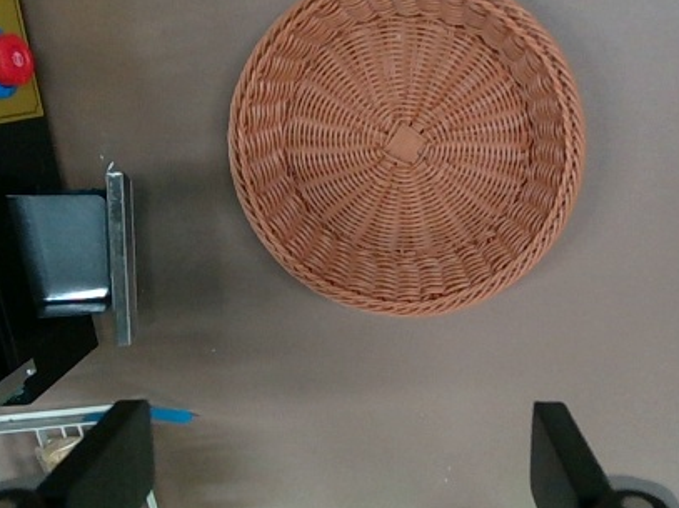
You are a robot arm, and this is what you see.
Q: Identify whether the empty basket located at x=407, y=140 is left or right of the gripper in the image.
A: right
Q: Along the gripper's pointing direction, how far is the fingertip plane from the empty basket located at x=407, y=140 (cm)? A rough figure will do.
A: 42 centimetres
